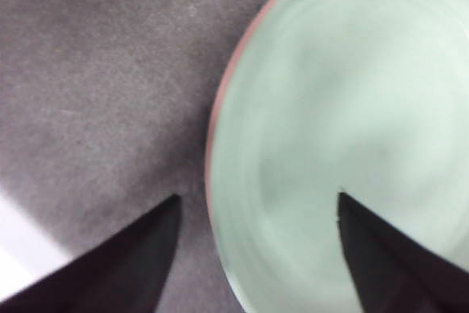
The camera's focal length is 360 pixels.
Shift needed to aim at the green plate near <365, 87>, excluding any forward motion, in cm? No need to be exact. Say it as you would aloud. Right six centimetres, then up two centimetres
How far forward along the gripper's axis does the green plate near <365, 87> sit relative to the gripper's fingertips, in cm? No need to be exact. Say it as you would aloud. Eight centimetres
